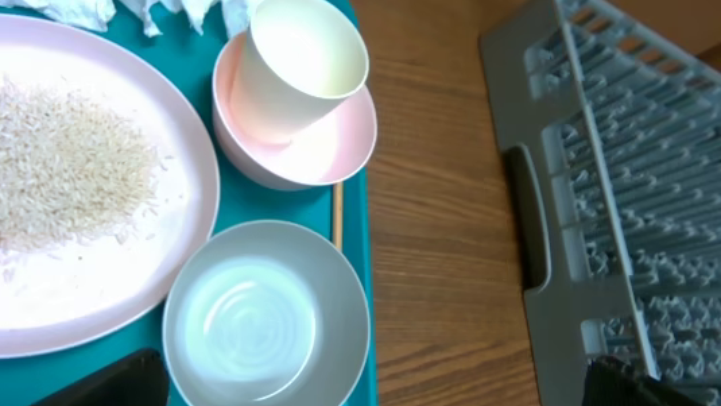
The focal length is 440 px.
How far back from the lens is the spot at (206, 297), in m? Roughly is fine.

About 0.27 m.

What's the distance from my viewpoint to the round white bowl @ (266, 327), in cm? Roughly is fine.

It's about 28 cm away.

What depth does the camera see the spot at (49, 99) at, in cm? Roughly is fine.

Looks like 26 cm.

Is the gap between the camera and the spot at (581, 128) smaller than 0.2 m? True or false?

False

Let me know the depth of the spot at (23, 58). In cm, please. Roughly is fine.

Estimated at 26 cm.

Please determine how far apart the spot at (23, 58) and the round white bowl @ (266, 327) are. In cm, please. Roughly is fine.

About 21 cm apart.

